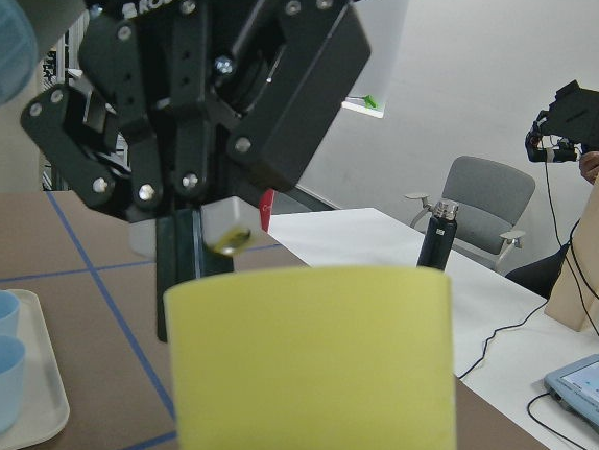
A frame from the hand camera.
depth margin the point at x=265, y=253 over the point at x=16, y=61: 0.823m
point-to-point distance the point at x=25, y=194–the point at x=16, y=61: 1.024m
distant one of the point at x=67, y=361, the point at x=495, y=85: The point at x=495, y=85
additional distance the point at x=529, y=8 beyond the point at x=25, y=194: 1.350m
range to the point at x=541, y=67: 2.436m
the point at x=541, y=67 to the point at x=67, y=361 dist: 2.569m
